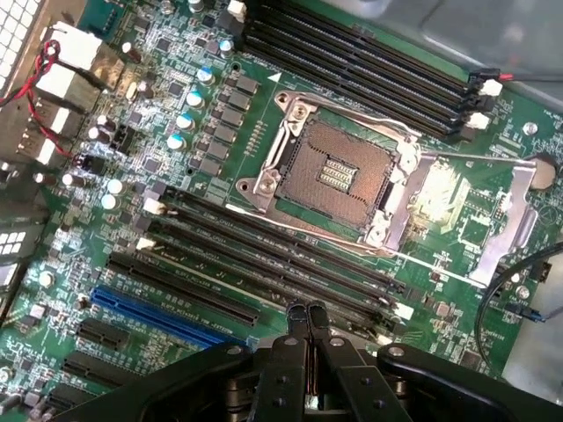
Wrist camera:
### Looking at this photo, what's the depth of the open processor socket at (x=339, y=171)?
roughly 205 millimeters

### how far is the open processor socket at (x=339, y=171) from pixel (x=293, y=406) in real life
roughly 151 millimeters

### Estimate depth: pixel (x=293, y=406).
roughly 72 millimeters

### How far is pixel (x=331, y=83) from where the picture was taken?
roughly 201 millimeters

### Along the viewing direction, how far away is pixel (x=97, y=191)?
roughly 197 millimeters

